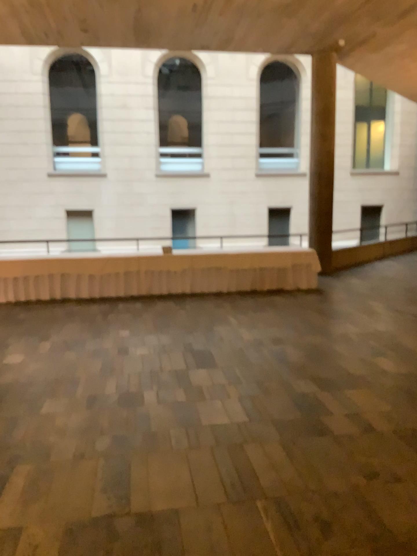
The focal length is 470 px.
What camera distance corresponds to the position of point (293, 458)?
287cm

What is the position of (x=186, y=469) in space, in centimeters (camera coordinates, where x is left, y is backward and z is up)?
(12, -278, -117)

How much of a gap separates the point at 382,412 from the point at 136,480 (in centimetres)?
186

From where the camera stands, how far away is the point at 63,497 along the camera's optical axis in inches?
100

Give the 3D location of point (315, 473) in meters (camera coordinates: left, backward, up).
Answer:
(-0.62, -2.71, -1.17)

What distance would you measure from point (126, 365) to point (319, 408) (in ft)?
6.52

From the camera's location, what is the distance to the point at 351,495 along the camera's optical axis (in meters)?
2.51

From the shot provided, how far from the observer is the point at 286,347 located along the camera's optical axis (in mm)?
4988

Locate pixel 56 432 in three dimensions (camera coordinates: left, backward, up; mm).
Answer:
(1057, -3270, -1121)

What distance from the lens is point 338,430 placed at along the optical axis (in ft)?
10.5

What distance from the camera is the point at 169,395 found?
3.88 metres

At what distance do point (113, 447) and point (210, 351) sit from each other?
2.06m

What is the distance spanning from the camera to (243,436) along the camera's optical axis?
124 inches

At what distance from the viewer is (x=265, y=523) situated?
2320 millimetres

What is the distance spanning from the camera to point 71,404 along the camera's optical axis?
3.74m

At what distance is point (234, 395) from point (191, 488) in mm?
1302
